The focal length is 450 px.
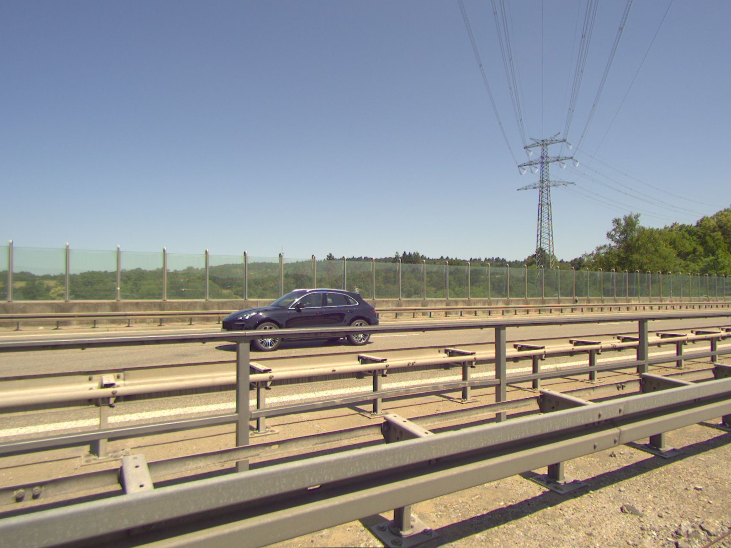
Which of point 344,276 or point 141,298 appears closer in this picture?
point 141,298

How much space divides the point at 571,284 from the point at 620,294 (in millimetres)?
7226

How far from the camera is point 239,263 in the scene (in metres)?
24.0

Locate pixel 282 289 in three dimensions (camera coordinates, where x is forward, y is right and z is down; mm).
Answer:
(24769, -4580, 839)

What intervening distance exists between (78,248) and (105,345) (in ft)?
32.0

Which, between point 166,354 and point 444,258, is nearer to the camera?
point 166,354

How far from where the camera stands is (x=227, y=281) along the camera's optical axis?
76.2 ft

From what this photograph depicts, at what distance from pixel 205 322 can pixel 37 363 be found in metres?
12.1

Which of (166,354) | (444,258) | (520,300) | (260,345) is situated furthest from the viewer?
(520,300)

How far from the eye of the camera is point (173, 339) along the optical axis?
46.1 ft

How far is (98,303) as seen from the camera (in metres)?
20.1

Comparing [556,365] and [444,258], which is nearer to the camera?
[556,365]

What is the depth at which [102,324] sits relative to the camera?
19.4 meters

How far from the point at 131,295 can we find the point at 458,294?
20442 mm

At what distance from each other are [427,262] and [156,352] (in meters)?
21.5

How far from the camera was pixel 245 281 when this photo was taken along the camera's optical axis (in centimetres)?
2398

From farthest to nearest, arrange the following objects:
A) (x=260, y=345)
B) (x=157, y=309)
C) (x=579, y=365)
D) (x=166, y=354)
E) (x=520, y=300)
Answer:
(x=520, y=300) > (x=157, y=309) > (x=260, y=345) > (x=166, y=354) > (x=579, y=365)

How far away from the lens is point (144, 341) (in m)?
13.2

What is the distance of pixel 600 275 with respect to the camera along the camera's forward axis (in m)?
40.6

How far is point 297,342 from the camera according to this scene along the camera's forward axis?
13.3 metres

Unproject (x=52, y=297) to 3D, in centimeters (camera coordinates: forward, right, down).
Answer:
(1931, -1364, 96)

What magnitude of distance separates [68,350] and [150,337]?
3.36 m

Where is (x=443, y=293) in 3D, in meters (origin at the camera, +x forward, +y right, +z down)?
(30.97, 5.36, 1.29)
